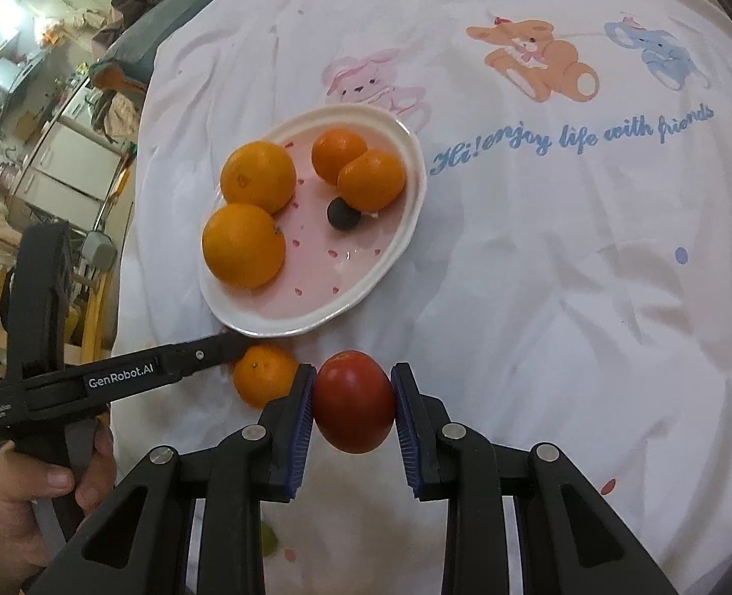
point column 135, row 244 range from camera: 0.29 m
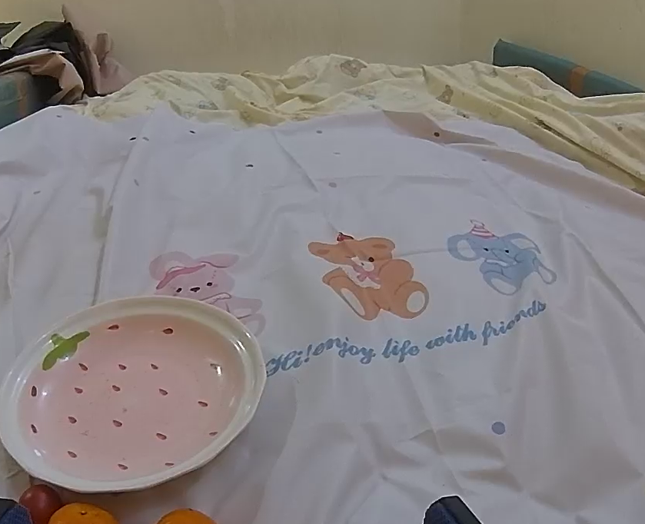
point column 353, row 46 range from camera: 1.69 m
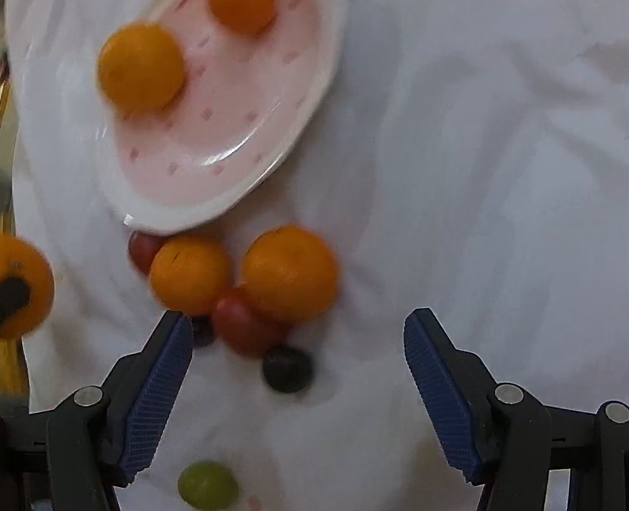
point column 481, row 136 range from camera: 0.14 m
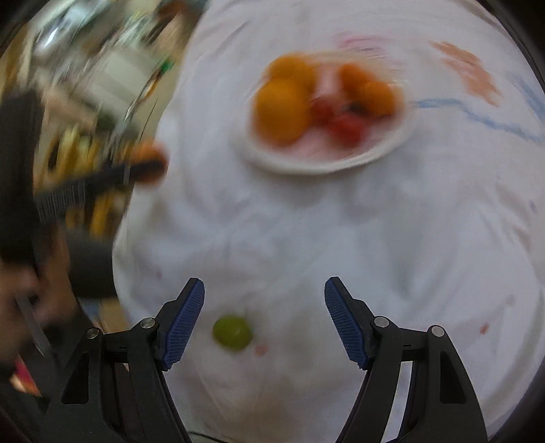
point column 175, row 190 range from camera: 0.23 m
